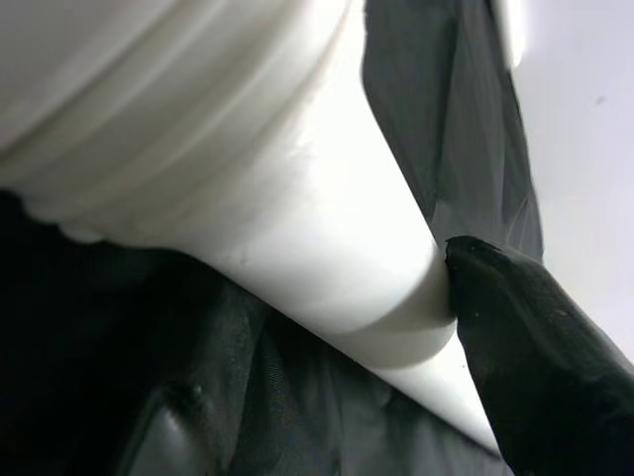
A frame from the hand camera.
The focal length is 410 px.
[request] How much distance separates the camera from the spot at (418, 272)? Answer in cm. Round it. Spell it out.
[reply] Eight centimetres
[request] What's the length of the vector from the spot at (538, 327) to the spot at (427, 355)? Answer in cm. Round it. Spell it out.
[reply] Four centimetres
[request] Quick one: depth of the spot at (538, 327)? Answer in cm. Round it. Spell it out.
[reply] Six centimetres
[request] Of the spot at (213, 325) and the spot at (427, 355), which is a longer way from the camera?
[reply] The spot at (427, 355)
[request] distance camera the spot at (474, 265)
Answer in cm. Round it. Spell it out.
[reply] Eight centimetres
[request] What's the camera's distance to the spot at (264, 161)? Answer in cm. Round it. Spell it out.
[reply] Six centimetres
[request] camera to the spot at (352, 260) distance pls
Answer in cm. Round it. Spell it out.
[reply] Seven centimetres
